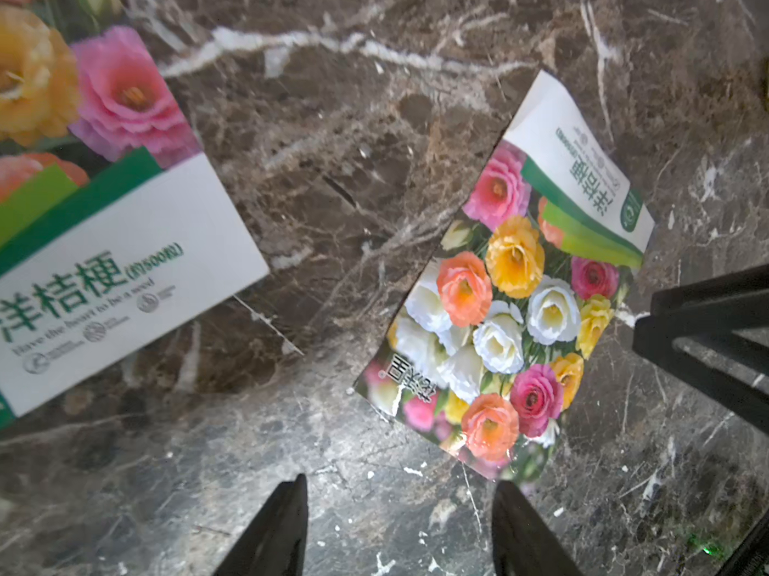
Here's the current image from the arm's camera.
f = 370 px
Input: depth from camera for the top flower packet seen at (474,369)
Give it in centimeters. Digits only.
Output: 17.8
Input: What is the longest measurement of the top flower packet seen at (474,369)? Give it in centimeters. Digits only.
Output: 17.0
